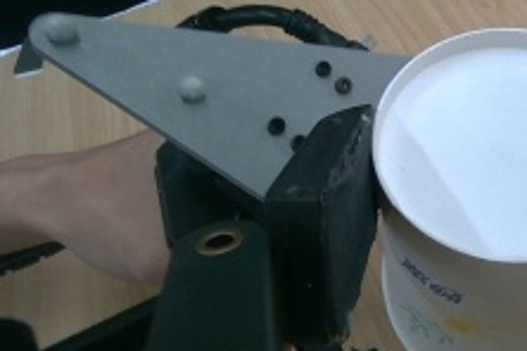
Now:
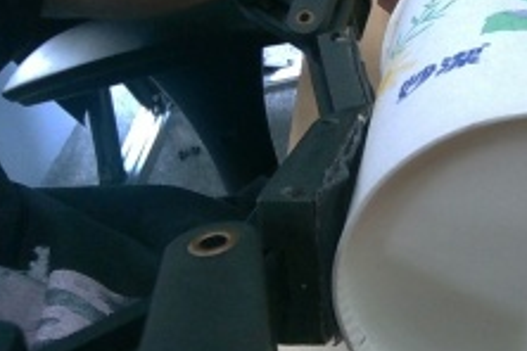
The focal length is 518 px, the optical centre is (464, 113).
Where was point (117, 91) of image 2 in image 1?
out of view
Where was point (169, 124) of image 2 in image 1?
out of view
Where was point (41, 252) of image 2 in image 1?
out of view
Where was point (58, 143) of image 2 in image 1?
out of view
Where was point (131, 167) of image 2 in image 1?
out of view
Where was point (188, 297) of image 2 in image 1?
on the gripper
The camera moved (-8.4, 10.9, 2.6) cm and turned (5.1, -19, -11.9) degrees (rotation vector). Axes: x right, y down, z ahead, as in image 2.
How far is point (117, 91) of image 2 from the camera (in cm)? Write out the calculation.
Same point in image 1: out of view, so can't triangulate
Depth by eye ≈ 140.6 cm
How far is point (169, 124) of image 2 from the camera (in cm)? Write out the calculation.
Same point in image 1: out of view, so can't triangulate
Depth by eye ≈ 129.7 cm
